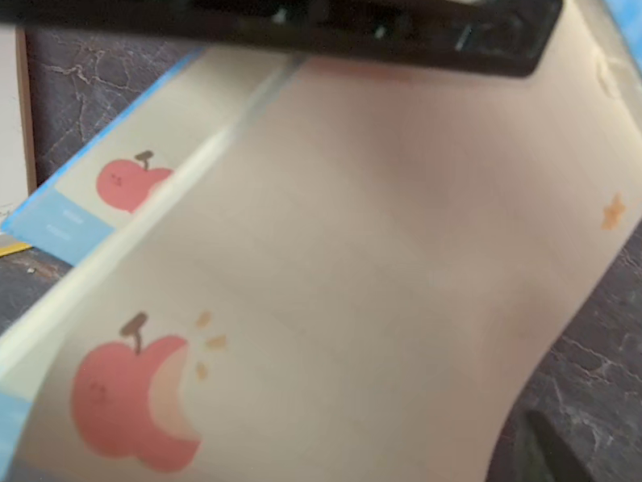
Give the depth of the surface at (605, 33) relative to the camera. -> Its depth is about 88 mm.
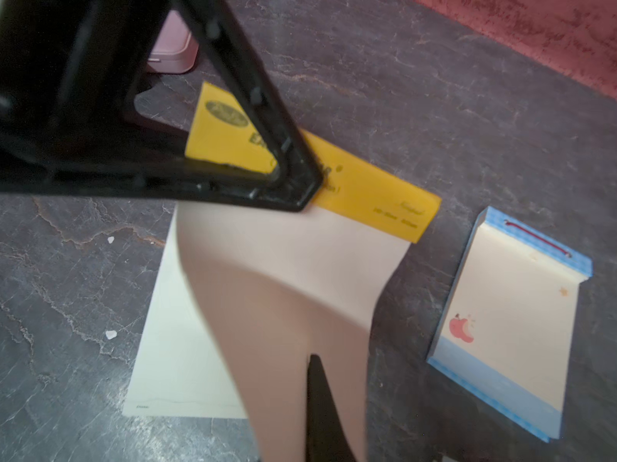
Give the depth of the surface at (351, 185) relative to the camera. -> Its depth is about 91 mm.
